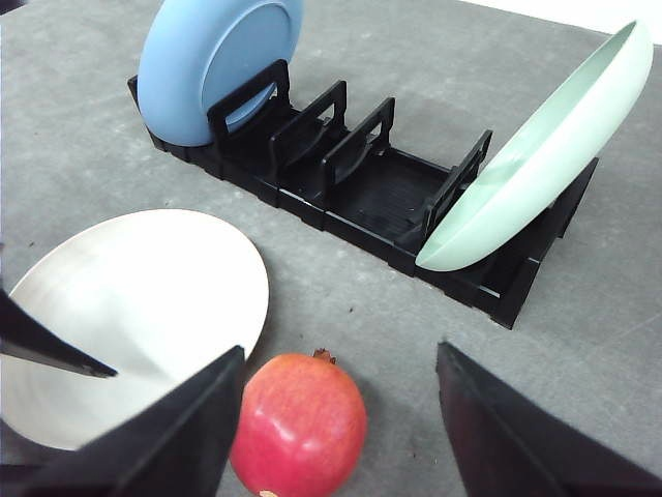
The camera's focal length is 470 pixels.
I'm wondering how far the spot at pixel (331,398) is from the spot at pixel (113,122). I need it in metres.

~0.440 metres

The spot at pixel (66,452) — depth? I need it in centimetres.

~30.6 centimetres

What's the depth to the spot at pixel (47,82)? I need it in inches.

~23.5 inches

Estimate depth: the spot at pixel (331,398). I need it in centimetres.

~25.1 centimetres

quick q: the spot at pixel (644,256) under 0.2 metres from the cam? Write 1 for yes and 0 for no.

0

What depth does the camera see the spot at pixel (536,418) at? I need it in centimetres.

~8.6 centimetres

